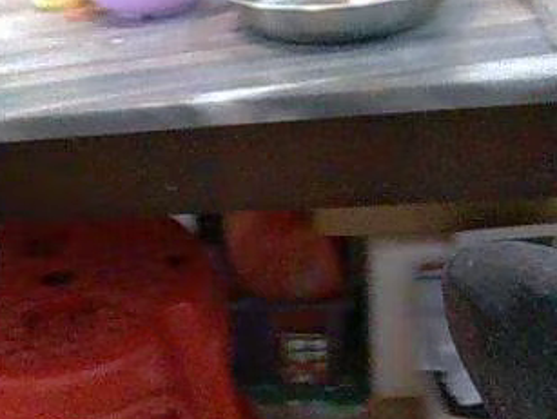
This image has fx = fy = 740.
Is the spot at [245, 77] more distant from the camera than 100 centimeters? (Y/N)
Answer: N
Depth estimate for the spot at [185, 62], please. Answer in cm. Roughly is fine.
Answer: 46
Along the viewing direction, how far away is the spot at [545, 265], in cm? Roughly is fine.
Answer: 9
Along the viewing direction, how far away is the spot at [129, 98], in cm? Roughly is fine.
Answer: 41
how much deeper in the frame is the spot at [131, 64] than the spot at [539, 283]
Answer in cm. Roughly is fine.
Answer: 38
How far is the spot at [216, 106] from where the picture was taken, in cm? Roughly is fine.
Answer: 40
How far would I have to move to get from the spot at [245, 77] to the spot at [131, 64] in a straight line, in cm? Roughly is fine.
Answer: 9
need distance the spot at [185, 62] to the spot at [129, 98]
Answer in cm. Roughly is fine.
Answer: 6
